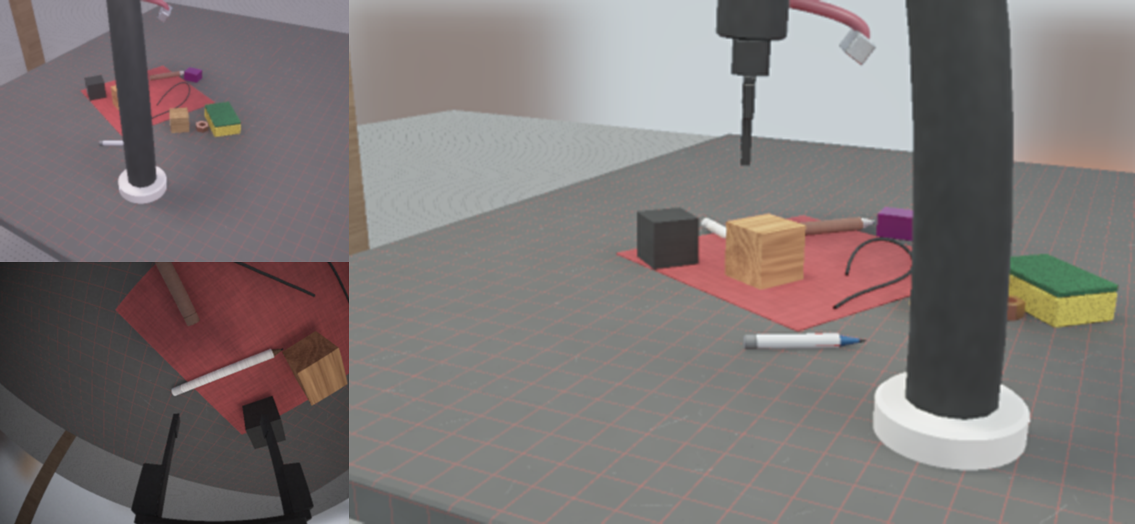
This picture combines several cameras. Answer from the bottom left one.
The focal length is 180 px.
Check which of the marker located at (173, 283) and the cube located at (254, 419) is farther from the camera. The cube
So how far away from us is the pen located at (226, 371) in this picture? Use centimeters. Roughly 19.5 centimeters
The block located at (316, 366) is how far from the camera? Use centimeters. Roughly 12.4 centimeters
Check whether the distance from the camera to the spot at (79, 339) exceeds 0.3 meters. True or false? False
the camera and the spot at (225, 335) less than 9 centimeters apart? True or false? False
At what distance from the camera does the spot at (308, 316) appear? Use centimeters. Roughly 14.0 centimeters
